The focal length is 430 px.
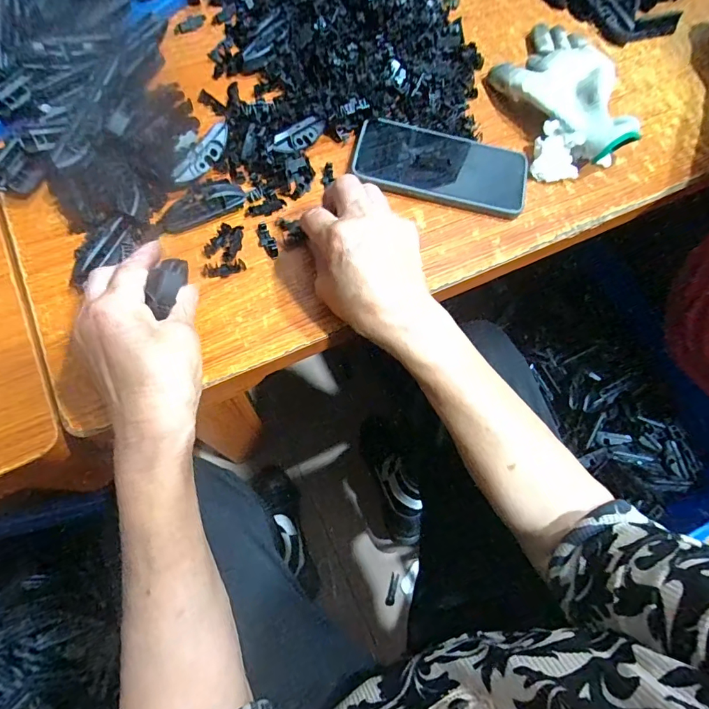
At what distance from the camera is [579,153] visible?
1.402 ft

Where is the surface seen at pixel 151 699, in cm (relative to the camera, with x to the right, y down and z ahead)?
(-11.9, 20.2, 25.5)

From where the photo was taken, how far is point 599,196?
1.415ft

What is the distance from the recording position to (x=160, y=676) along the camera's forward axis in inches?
10.10

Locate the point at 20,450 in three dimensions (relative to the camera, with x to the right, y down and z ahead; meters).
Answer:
(-0.239, 0.069, 0.310)

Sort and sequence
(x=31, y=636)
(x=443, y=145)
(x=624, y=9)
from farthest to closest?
(x=31, y=636), (x=624, y=9), (x=443, y=145)

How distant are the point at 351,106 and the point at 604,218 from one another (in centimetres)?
26.7

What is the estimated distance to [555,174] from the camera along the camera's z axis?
1.406 ft

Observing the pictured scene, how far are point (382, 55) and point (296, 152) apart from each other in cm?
14.5

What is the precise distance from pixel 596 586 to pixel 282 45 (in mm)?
555

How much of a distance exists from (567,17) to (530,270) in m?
0.364

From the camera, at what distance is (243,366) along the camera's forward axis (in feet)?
1.122

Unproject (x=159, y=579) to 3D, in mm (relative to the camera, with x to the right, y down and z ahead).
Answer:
(-117, 135, 261)

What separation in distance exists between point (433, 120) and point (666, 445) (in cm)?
68.4

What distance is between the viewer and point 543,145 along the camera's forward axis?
424mm

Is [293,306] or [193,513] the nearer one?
[193,513]

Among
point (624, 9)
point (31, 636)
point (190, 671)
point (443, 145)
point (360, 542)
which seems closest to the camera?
point (190, 671)

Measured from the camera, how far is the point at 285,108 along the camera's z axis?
414 millimetres

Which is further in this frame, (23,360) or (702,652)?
(23,360)

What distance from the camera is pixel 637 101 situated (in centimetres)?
48.7

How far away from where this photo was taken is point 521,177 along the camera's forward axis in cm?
41.9

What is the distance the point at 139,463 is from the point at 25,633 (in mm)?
543

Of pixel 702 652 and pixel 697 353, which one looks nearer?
pixel 702 652
